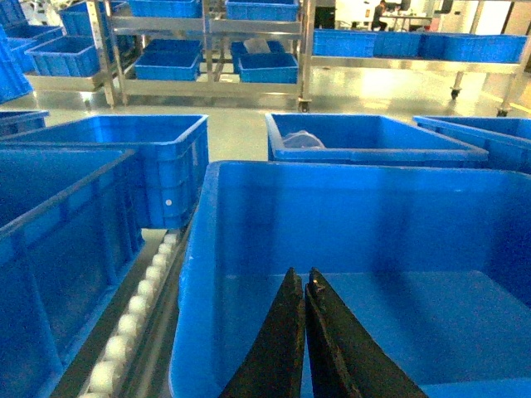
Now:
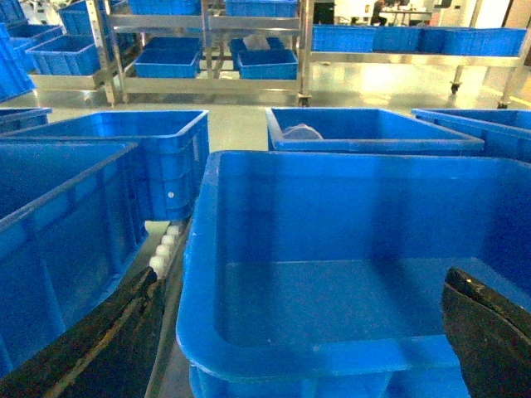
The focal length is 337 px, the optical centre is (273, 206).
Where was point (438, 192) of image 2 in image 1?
[442, 205]
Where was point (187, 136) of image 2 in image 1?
[186, 142]
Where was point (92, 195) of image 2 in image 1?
[87, 205]
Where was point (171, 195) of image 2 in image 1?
[169, 203]
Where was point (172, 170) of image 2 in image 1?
[170, 177]
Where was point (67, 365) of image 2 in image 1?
on the gripper
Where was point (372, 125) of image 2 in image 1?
[374, 133]
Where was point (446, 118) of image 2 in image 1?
[449, 126]
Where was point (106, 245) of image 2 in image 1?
[101, 256]
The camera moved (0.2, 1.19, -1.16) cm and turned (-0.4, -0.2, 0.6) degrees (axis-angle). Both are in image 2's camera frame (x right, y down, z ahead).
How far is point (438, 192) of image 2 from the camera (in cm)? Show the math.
In image 1: (442, 205)
Lens distortion: small
Without the rotation = (442, 205) rotated by (0.4, 0.2, -0.6) degrees = (443, 201)
Shift in y = 201 − 192 = 9 px, too small to triangulate
Depth by eye ≈ 46.8 cm
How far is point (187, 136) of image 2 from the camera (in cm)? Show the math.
In image 1: (186, 142)
Lens distortion: small
Without the rotation = (186, 142) rotated by (0.4, 0.2, -0.6) degrees = (186, 141)
Shift in y = 141 − 136 = 5 px, too small to triangulate
Depth by eye ≈ 64.0 cm
